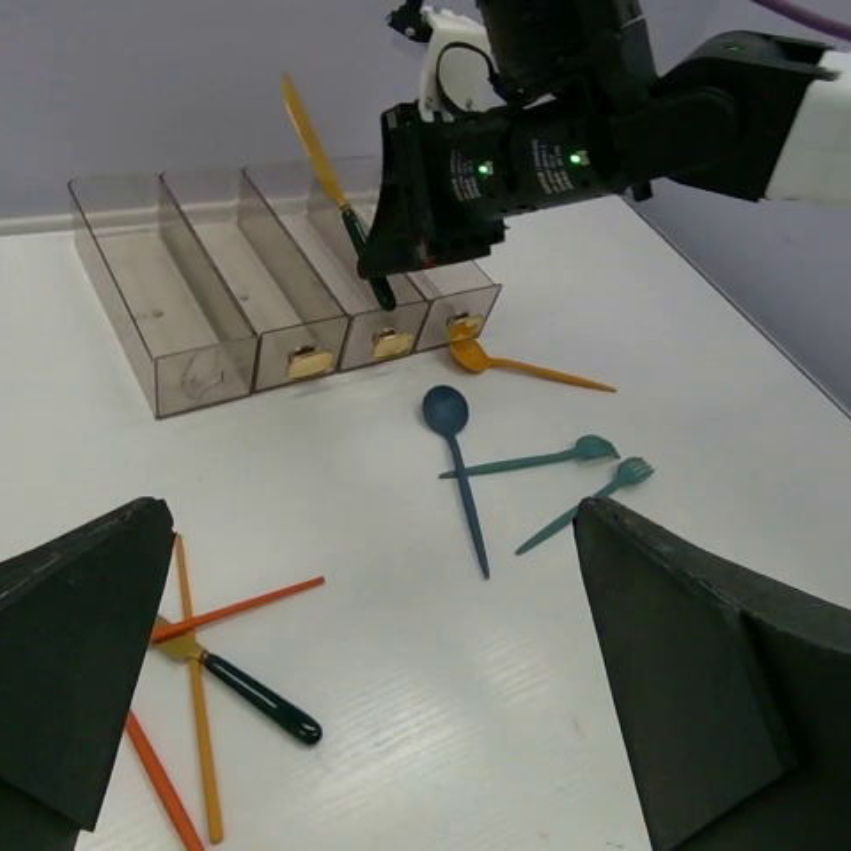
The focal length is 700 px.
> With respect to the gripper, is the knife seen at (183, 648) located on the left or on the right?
Left, no doubt.
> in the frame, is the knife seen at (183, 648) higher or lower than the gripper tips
In the frame, the knife seen at (183, 648) appears lower than the gripper tips.
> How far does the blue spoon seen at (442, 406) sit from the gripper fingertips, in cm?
Roughly 43.9 centimeters.
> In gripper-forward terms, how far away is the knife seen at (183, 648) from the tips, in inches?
Something like 3.2 inches.
